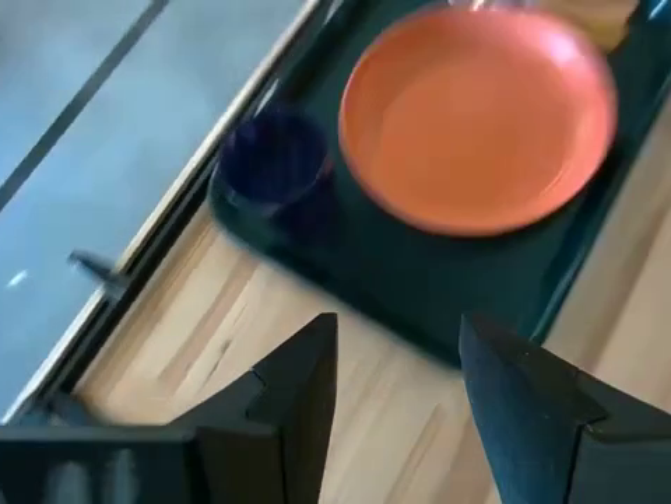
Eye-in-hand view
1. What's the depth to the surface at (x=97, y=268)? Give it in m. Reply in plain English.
Looking through the camera, the surface at (x=97, y=268) is about 0.450 m away.
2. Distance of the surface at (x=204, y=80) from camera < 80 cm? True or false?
False.
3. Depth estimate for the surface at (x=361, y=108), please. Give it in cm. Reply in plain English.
From the lens, the surface at (x=361, y=108) is about 45.6 cm away.
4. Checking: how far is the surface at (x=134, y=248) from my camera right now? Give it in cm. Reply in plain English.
From where the picture was taken, the surface at (x=134, y=248) is about 46.8 cm away.
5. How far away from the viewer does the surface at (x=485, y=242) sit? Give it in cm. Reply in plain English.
The camera is separated from the surface at (x=485, y=242) by 41.3 cm.
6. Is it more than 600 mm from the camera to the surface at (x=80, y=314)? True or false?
False.
